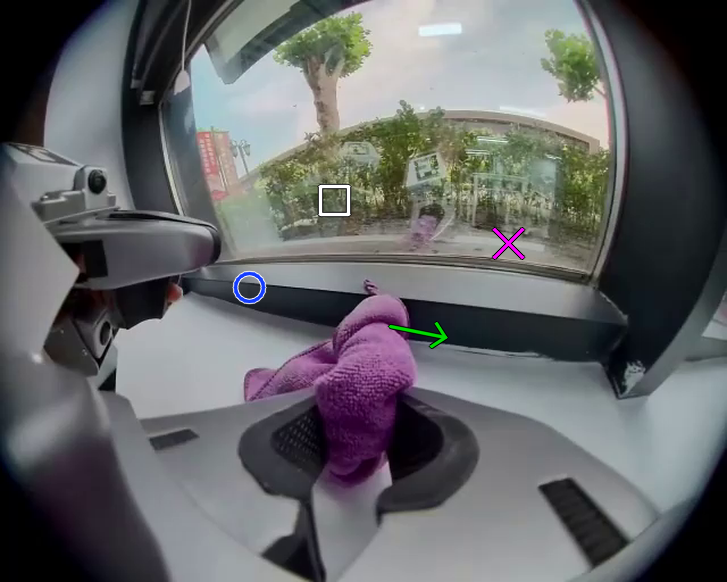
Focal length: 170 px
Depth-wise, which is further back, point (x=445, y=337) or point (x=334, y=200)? point (x=334, y=200)
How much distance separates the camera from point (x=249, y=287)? 22cm
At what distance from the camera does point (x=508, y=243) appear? 16cm
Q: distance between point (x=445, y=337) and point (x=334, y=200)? 21cm
